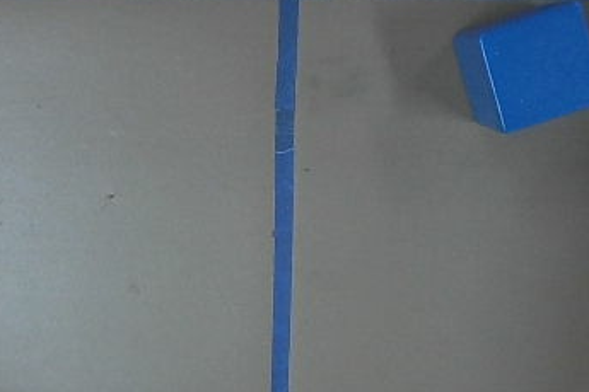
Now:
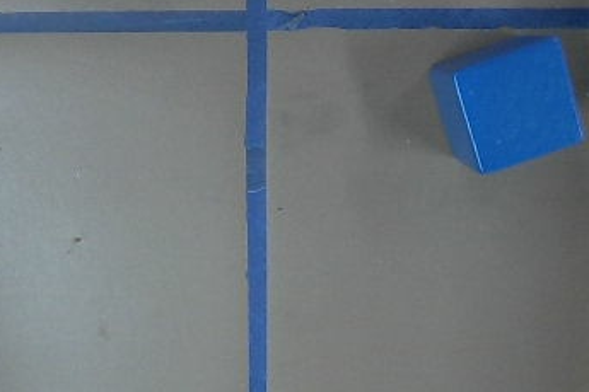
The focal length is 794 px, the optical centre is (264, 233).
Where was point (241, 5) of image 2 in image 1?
out of view
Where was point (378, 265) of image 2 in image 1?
[400, 226]
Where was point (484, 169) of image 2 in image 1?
[506, 129]
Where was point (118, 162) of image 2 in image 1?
[152, 122]
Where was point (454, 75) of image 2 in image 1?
[480, 38]
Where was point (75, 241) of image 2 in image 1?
[109, 197]
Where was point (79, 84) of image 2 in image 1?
[117, 45]
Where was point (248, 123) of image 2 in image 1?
[278, 86]
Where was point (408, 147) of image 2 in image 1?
[432, 112]
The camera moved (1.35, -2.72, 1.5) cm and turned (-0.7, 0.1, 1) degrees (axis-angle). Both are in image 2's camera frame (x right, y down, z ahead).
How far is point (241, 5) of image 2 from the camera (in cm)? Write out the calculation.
Same point in image 1: out of view, so can't triangulate
Depth: about 38.7 cm
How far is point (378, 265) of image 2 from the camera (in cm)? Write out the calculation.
Same point in image 1: (400, 226)
Lens distortion: small
Without the rotation = (400, 226) rotated by (0.7, -0.1, -1) degrees = (398, 214)
Shift in y = 214 - 265 = -51 px
Pixels from centre = 214 - 233 = -19 px
Depth = (focal length * move down - pixels from centre * move ahead) / shift = (794 * (-2.72) - (-19) * 1.5) / (-51) = (-2159.68 - (-28.5)) / (-51) = -2131.18 / (-51) = 41.8 cm
